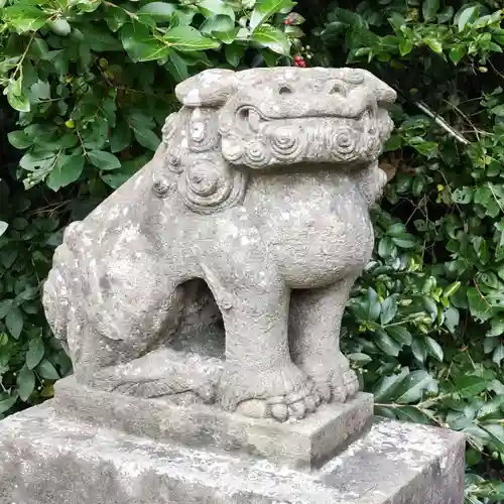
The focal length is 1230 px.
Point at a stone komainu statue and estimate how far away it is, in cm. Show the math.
Pixel: (234, 240)
Edge pixels: (122, 391), (361, 71)
Size in the image = √((361 − 122)² + (391 − 71)²) = 399 px
Actual size ≈ 66.0 cm
Distance from the camera = focal length × actual size / size in the image = 1230 × 66.0 / 399 = 203.5 cm
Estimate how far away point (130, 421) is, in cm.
214.5
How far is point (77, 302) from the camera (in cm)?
217.4
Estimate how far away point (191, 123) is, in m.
2.012
